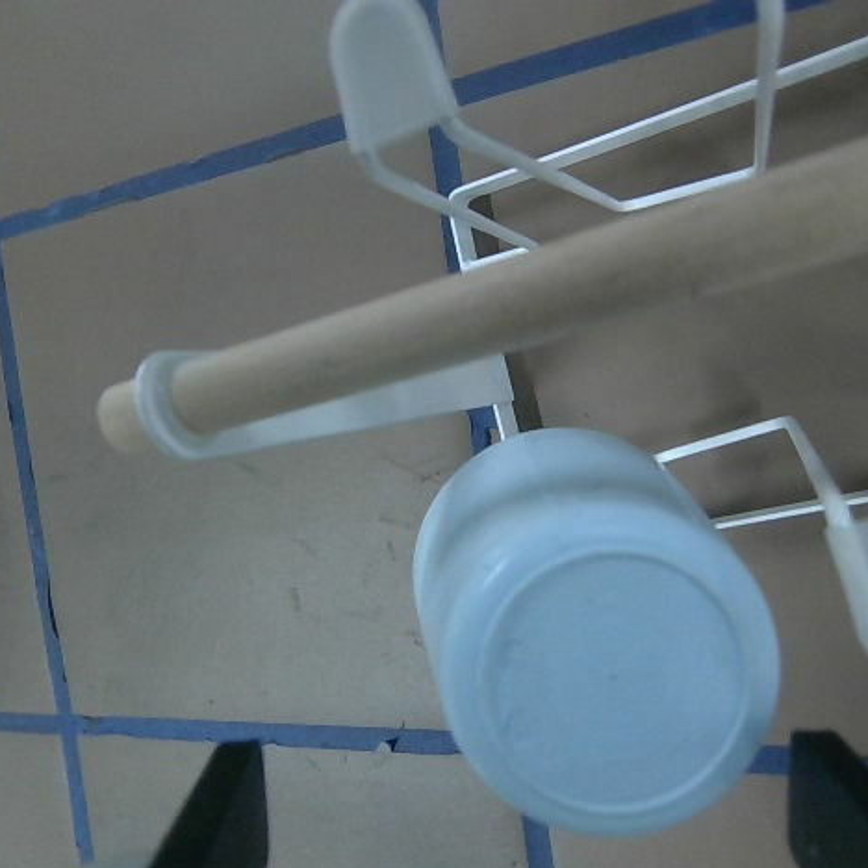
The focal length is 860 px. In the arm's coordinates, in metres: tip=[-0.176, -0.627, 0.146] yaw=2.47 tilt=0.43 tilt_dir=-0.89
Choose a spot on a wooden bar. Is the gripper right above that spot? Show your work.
Wooden bar: pixel (603, 306)
Where the gripper would land: (521, 755)
Error right in the image ≈ 0.026 m
Error up in the image ≈ 0.077 m
Image right, in the arm's axes = (cos(yaw), sin(yaw)) = (cos(2.47), sin(2.47)) = (-0.783, 0.622)
Image up, in the arm's axes = (-sin(yaw), cos(yaw)) = (-0.622, -0.783)
Move = error right · image right + error up · image up = 0.026 · (-0.783, 0.622) + 0.077 · (-0.622, -0.783) = (-0.068, -0.044) m
Goal = tip + move = (-0.176, -0.627) + (-0.068, -0.044) = (-0.244, -0.671) m
Distance to move = √((-0.068)² + (-0.044)²) = 0.081 m
Lined up (within 0.02 m)? 0.081 ≥ 0.02, so no
